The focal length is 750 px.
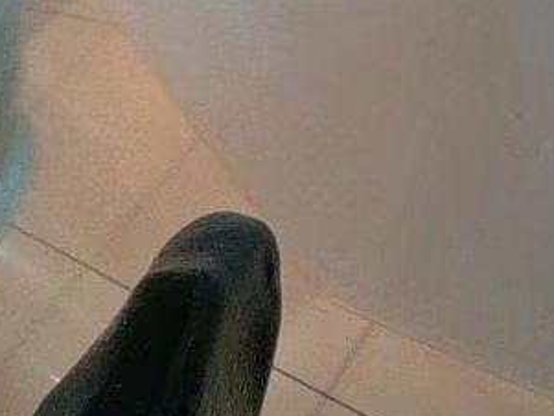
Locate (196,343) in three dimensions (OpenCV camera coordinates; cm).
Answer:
(-0.7, 1.3, 7.1)

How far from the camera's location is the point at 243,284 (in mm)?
84

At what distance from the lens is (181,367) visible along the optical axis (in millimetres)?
68

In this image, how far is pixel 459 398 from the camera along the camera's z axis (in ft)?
2.804

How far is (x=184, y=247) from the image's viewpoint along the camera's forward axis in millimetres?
91

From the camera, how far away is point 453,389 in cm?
86.4

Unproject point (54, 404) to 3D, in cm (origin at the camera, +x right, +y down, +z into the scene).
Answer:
(-2.0, 1.8, 7.1)

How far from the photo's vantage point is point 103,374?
0.070 m

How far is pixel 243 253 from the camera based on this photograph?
91mm

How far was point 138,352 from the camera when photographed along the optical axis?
7.1 centimetres

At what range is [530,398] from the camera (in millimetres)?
813
